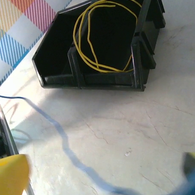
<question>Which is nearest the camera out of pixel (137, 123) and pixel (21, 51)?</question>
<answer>pixel (137, 123)</answer>
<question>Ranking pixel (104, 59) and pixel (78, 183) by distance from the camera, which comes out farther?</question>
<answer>pixel (104, 59)</answer>
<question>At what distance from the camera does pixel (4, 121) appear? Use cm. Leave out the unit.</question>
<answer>46.4</answer>
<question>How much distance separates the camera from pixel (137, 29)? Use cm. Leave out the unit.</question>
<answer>22.3</answer>
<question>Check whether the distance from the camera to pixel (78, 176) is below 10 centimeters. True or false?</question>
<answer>False</answer>
